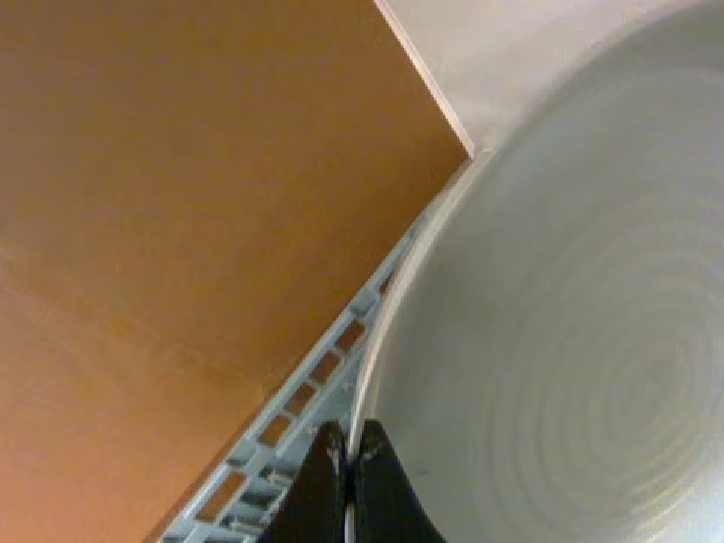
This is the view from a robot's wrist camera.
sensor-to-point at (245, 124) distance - 48.6 cm
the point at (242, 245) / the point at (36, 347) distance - 21.7 cm
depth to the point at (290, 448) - 49.3 cm
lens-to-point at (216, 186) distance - 49.3 cm
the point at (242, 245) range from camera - 52.8 cm
